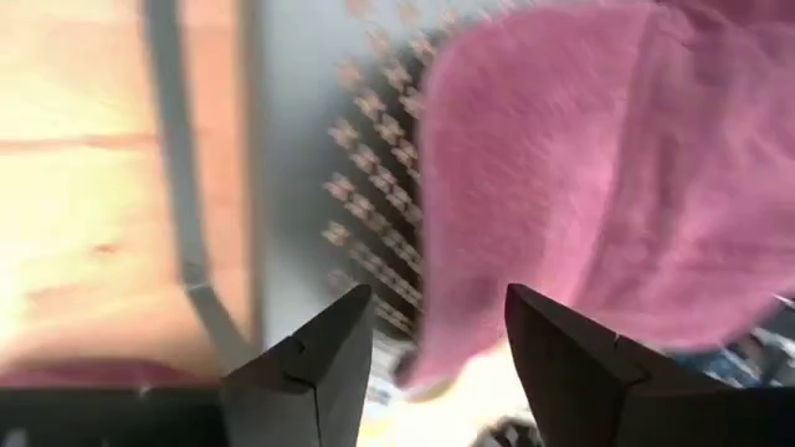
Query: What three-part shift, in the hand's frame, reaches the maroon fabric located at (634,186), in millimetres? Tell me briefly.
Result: 70 millimeters right, 22 millimeters up and 38 millimeters forward from the fingertips.
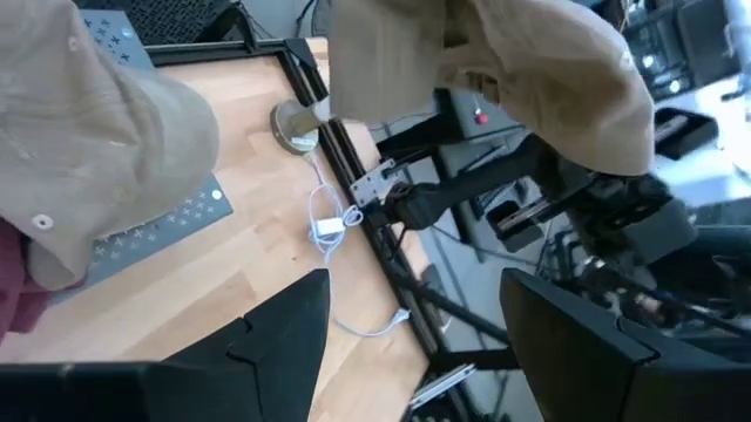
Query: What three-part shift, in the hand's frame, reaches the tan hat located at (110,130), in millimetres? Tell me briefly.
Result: 183 millimeters left, 24 millimeters up and 149 millimeters forward from the fingertips.
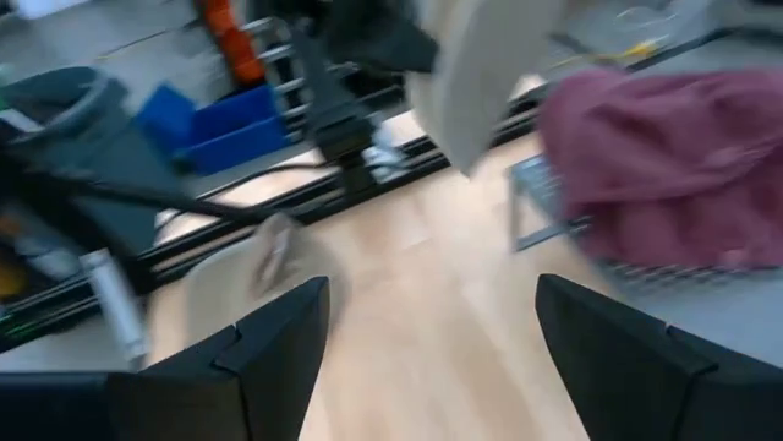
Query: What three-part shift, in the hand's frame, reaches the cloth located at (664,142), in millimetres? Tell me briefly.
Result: 195 millimeters right, 9 millimeters up and 202 millimeters forward from the fingertips.
